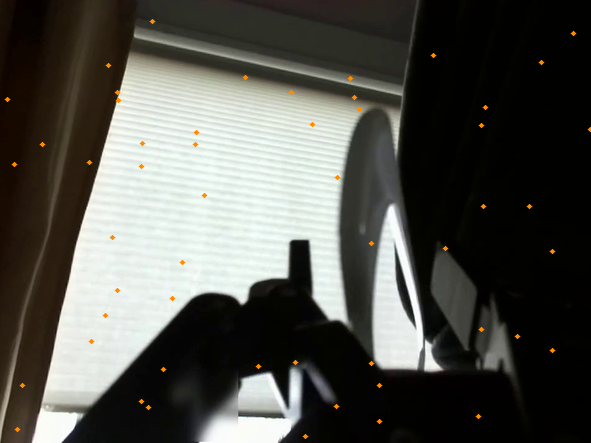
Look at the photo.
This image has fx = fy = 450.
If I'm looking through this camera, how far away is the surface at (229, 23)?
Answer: 1263 millimetres
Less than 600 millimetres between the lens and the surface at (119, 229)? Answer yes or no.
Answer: No
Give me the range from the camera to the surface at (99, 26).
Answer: 1019 millimetres
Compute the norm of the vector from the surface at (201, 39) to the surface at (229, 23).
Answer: 101 millimetres
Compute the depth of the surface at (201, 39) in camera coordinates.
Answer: 1230 millimetres
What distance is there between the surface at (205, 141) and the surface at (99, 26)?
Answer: 357 millimetres
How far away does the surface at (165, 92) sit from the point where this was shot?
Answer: 1191 millimetres
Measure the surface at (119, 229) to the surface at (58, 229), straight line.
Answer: 176 millimetres
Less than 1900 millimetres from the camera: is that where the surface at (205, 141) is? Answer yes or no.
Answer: Yes
